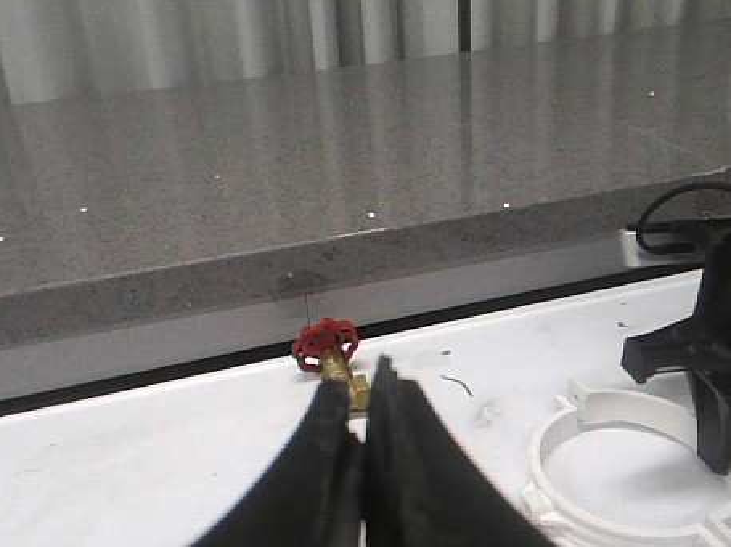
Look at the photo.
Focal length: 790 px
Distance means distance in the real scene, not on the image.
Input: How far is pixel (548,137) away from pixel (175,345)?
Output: Looks like 42.7 centimetres.
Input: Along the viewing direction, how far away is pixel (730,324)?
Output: It's 42.0 centimetres away.
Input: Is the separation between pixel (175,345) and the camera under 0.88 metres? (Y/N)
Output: Y
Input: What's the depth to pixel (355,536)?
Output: Maybe 8.5 centimetres.
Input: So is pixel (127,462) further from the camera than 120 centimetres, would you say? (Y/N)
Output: N
